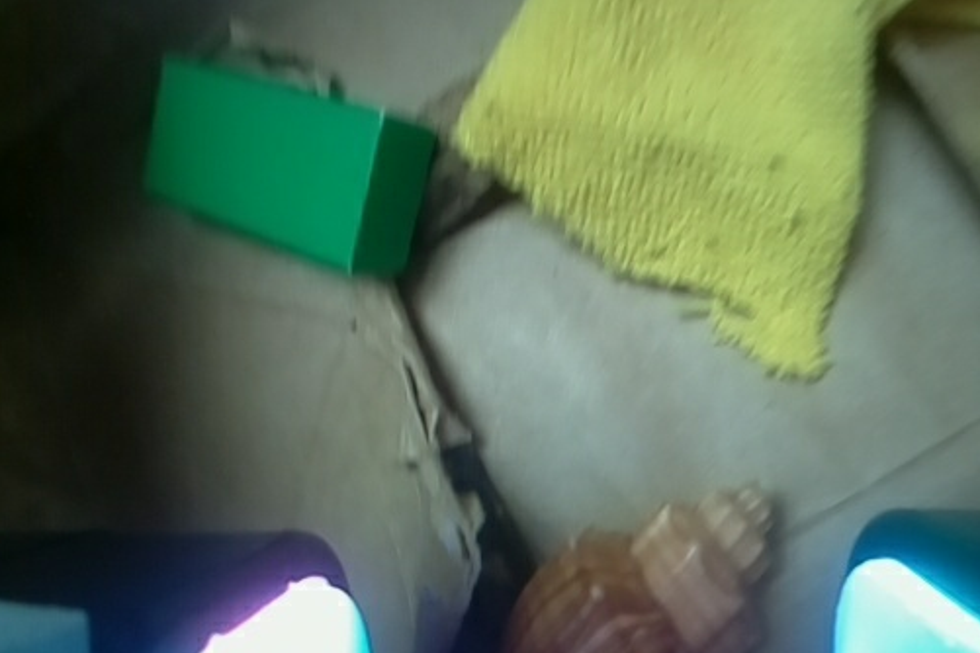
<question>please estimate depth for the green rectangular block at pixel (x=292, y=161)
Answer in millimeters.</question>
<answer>118 mm</answer>
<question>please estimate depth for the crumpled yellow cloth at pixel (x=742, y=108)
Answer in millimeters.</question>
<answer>106 mm</answer>
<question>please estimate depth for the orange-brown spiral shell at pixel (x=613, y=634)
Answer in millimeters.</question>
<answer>90 mm</answer>
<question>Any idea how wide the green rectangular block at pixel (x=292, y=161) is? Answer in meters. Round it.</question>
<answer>0.03 m</answer>
